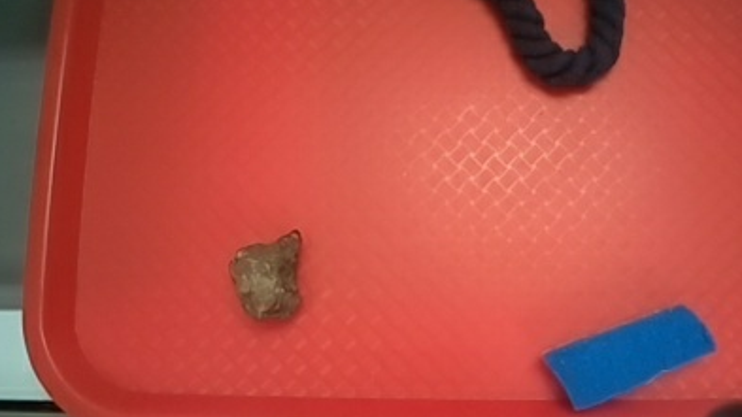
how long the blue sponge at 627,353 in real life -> 7.4cm
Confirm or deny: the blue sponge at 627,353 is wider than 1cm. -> yes
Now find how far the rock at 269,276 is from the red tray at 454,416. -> 10.0cm
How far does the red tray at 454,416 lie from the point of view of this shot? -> 27.5cm
